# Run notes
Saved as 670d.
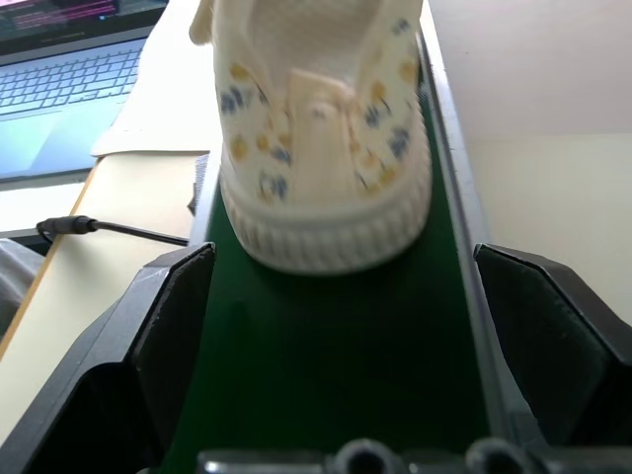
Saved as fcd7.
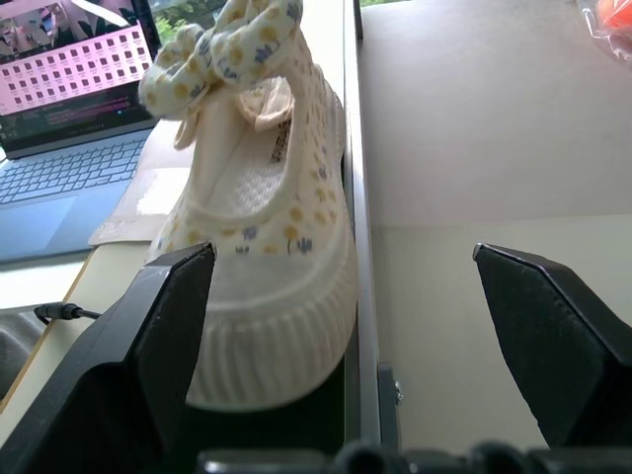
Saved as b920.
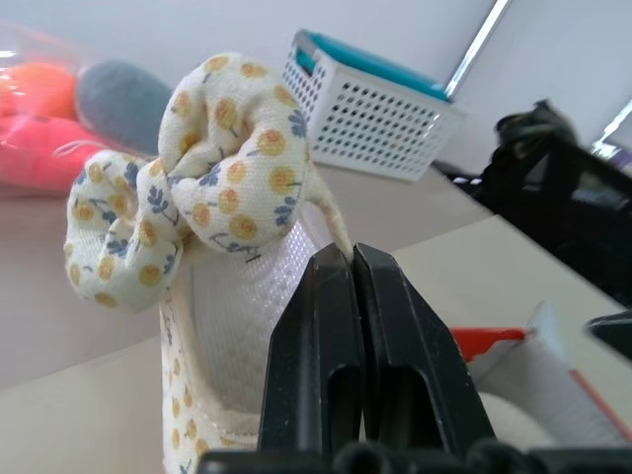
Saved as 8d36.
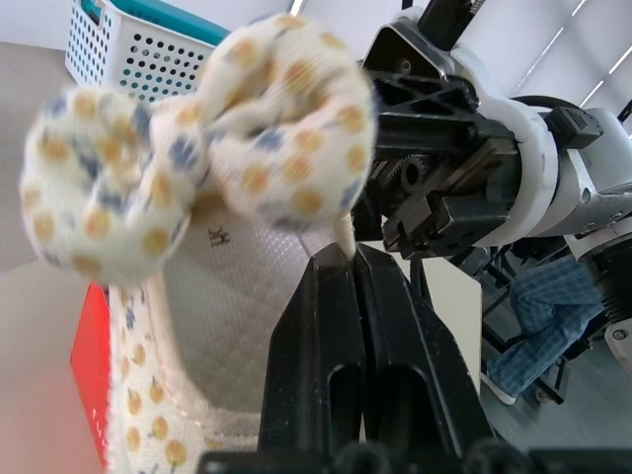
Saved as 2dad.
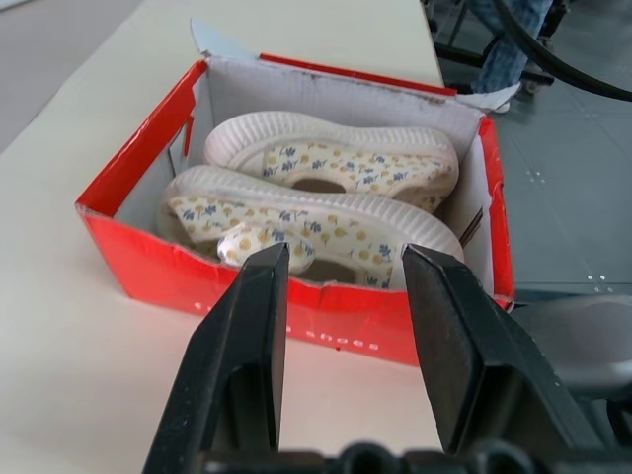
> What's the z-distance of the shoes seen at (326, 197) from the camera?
about 0.201 m
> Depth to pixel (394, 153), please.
about 0.239 m
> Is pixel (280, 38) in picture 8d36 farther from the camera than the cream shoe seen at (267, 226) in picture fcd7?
no
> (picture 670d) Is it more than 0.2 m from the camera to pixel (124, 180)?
yes
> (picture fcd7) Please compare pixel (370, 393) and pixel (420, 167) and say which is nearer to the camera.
pixel (370, 393)
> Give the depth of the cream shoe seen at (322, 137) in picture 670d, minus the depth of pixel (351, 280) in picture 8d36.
0.032 m
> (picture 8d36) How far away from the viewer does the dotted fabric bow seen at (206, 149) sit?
about 0.064 m
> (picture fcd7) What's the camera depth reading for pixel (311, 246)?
about 0.132 m
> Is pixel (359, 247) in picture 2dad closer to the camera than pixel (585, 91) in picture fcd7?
yes
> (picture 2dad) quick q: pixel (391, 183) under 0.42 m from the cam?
yes
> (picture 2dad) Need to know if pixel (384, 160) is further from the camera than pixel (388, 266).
yes
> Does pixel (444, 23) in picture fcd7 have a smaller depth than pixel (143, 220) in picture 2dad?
no
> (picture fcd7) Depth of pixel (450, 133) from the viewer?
about 0.272 m
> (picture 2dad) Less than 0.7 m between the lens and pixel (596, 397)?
yes
